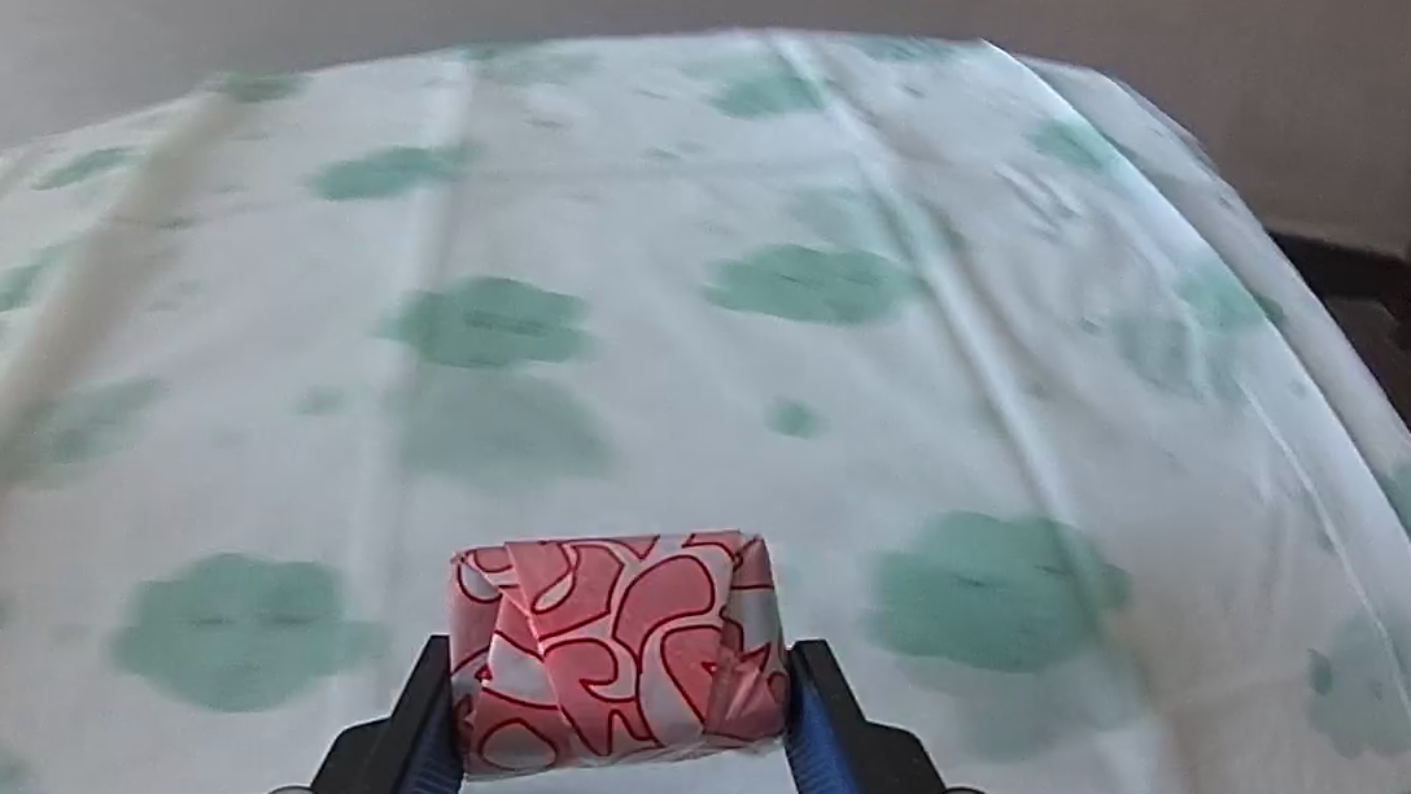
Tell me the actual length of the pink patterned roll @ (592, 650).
4.6 cm

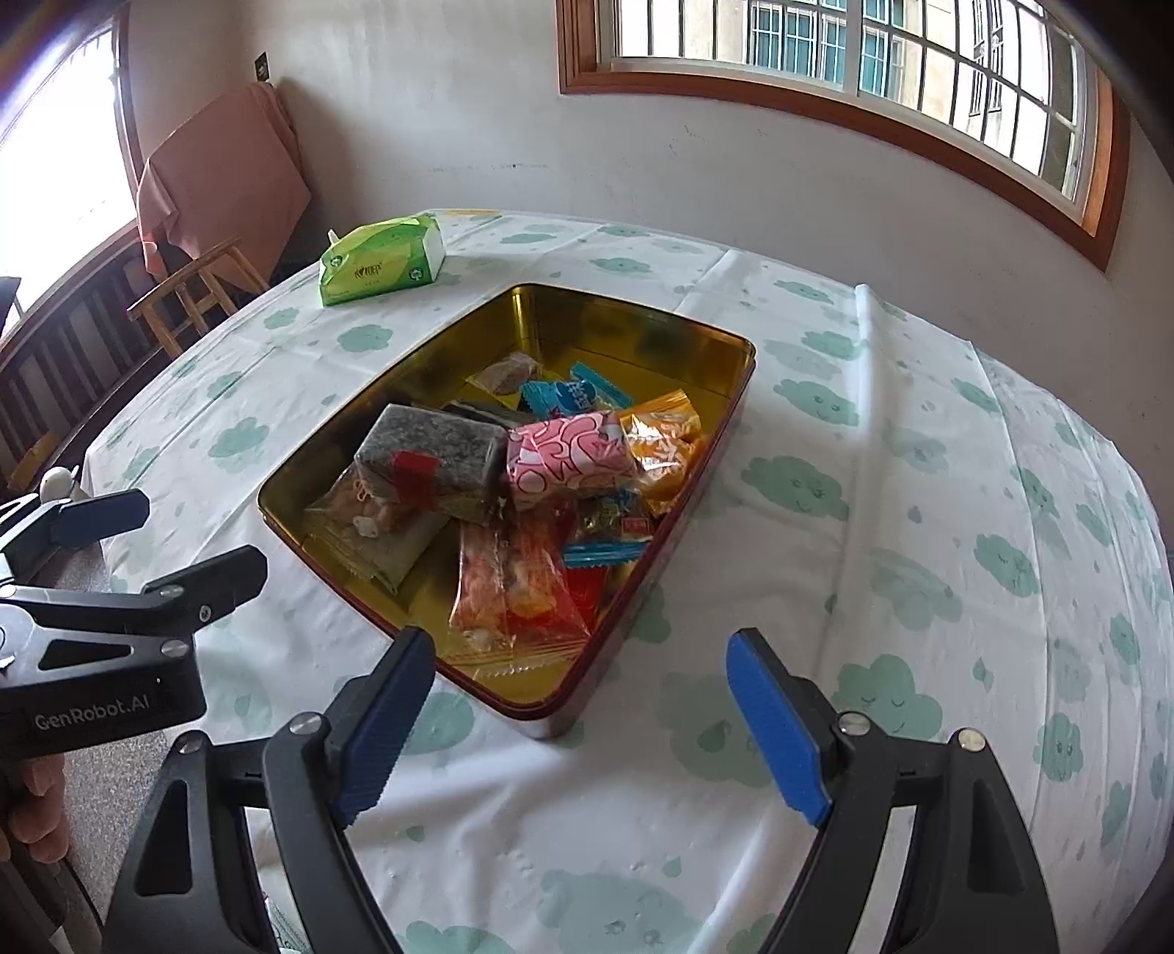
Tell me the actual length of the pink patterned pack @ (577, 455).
4.8 cm

